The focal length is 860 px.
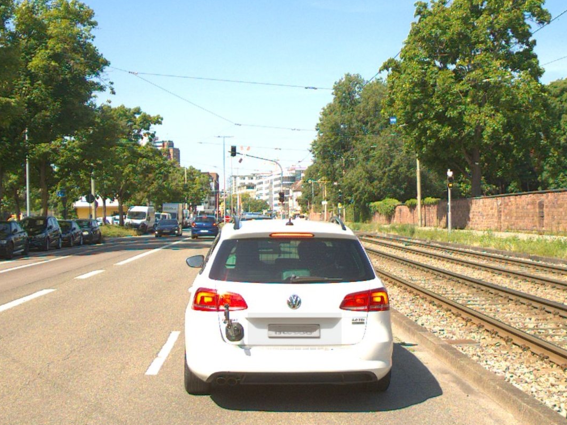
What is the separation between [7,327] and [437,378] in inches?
247

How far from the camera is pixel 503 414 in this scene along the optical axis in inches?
258

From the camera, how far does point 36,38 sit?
44.5 meters

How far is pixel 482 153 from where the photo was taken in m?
61.2

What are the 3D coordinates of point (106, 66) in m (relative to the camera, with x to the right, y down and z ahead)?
(-9.44, -7.42, 45.92)

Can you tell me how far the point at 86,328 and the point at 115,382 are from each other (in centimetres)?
382

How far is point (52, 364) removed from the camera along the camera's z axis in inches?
342

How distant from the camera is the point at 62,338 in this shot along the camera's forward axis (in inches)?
412

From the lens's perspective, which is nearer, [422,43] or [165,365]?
[165,365]

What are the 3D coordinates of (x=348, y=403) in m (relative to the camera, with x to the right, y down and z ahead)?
(0.50, 1.41, 6.62)

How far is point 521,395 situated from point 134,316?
7.34 m

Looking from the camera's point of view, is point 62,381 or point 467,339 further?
point 467,339

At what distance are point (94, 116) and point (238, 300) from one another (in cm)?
4819

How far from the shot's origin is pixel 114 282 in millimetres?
19008

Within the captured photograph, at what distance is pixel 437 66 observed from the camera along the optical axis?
6148cm

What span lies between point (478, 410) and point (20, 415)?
3.50 metres

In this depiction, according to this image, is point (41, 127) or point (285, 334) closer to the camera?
point (285, 334)

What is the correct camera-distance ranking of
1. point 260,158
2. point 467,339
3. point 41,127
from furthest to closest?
point 260,158 > point 41,127 > point 467,339

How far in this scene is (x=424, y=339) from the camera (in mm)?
10024

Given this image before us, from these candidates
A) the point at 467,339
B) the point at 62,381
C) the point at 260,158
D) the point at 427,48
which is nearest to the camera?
the point at 62,381

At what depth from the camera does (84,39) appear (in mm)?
44708

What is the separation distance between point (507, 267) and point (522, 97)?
3369 centimetres

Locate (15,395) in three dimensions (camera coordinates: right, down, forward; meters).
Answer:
(-2.26, 1.47, 7.28)
